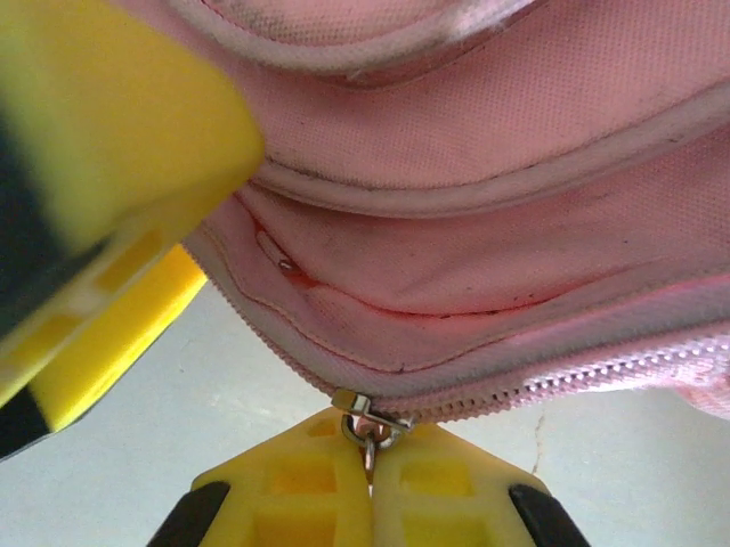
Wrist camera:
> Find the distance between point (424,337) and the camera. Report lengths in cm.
7.6 cm
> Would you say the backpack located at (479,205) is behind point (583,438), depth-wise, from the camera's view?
no
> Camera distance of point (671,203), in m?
0.070 m
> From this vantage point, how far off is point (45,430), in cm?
9.4 cm
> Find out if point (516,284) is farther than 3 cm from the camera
yes
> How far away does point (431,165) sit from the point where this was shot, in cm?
7.6 cm
